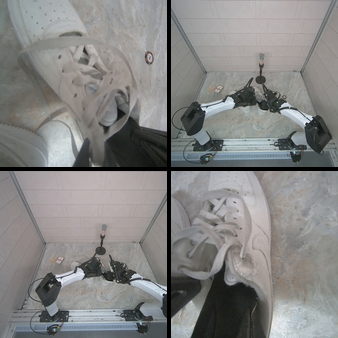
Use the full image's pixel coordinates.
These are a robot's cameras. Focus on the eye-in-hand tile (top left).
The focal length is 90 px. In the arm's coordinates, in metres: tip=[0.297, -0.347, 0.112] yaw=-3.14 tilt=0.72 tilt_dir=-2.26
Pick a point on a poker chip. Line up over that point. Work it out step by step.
Poker chip: pixel (149, 57)
Going straight down, the gripper lands at: (70, 119)
Gap right in the image: about 0.246 m
Gap up in the image: about 0.154 m
Image right, in the arm's axes = (cos(yaw), sin(yaw)) = (cos(-3.14), sin(-3.14)) = (-1.000, -0.002)
Image up, in the arm's axes = (-sin(yaw), cos(yaw)) = (0.002, -1.000)
Move = gap right * image right + gap up * image up = 0.246 * (-1.000, -0.002) + 0.154 * (0.002, -1.000) = (-0.246, -0.154) m
Target = tip + move = (0.297, -0.347) + (-0.246, -0.154) = (0.051, -0.501) m
Distance to move = sqrt((-0.246)^2 + (-0.154)^2) = 0.290 m
Already lined up (within 0.02 m)? 0.290 >= 0.02, so no
